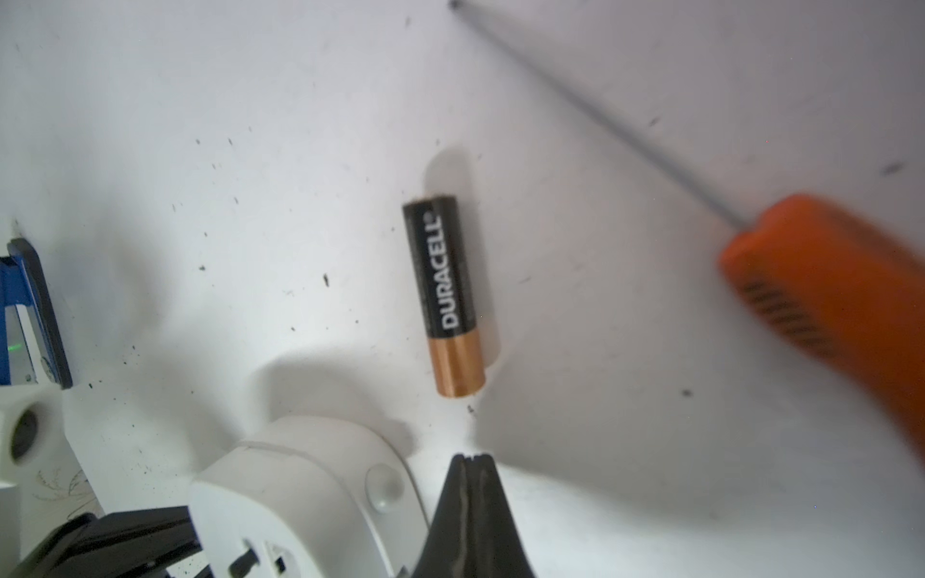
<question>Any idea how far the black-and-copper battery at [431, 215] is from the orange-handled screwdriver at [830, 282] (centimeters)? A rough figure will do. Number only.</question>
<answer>7</answer>
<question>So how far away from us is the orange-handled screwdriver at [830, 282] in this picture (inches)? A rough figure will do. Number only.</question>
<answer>2</answer>
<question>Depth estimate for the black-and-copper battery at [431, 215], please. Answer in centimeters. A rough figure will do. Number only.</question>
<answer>8</answer>
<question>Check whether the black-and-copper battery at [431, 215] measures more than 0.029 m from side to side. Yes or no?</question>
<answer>no</answer>
